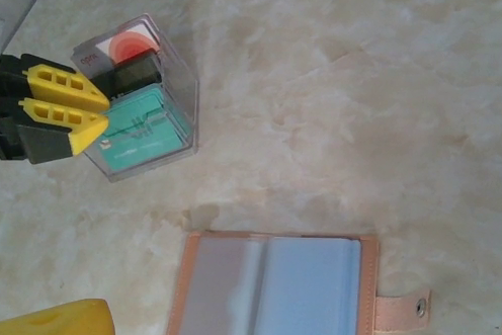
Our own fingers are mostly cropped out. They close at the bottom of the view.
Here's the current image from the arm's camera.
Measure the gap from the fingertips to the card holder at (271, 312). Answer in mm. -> 193 millimetres
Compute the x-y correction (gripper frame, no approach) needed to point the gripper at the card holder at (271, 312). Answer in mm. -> left: 24 millimetres; down: 135 millimetres
